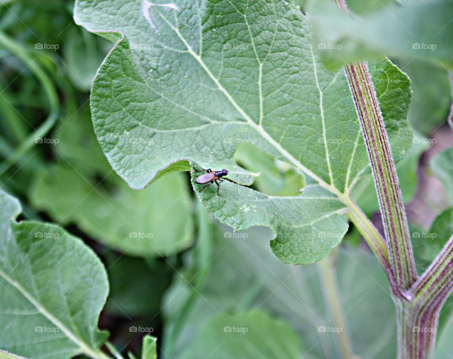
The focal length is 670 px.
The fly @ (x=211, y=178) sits 18.5 centimeters from the camera.
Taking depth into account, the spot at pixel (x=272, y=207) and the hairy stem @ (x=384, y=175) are 3.1 centimeters apart.
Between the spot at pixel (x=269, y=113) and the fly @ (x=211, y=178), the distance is 2.7 centimeters.
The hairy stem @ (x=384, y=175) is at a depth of 17.5 centimeters.
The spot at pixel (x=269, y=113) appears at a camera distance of 19.4 centimeters.
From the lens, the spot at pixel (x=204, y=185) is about 18.2 centimeters away.
